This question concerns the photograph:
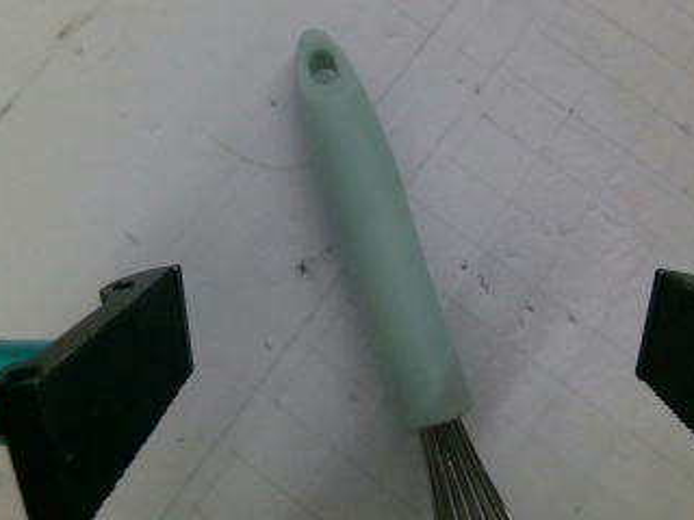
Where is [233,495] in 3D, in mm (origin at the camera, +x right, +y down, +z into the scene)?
(-34, 72, 144)

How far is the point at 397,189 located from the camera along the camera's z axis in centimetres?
13.7

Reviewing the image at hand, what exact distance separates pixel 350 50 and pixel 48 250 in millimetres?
121

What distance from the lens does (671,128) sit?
0.520ft

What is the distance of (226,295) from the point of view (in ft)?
0.502

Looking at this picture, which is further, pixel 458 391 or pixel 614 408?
pixel 614 408

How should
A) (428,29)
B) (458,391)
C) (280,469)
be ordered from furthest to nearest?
(428,29), (280,469), (458,391)

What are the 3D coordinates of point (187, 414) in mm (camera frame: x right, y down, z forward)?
(-49, 48, 148)

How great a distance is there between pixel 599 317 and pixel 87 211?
171 millimetres

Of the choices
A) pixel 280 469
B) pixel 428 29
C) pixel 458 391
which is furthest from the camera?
pixel 428 29

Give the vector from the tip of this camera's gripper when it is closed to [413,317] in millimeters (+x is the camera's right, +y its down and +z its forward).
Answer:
(4, 8, 14)

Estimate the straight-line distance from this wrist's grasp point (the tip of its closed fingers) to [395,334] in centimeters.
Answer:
1.9

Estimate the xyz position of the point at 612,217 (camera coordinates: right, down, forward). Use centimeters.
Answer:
(9.0, -1.4, 15.4)

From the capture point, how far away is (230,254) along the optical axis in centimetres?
15.5

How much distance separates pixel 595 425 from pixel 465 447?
42mm

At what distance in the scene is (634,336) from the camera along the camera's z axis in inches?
5.84

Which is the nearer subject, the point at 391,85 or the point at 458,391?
the point at 458,391

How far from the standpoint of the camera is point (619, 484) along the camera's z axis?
0.142 meters

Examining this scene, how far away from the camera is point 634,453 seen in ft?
0.469

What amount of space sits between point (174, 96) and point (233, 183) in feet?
0.123

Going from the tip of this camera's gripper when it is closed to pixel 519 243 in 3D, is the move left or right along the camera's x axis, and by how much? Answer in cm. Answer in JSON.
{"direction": "right", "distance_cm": 4.3}

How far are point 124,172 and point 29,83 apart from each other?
47mm

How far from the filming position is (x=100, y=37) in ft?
0.549

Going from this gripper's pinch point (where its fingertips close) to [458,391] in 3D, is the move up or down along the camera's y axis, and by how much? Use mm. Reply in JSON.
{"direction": "down", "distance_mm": 27}

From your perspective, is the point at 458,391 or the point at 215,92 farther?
the point at 215,92

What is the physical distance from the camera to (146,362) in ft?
0.219

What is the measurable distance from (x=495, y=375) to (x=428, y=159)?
0.074 meters
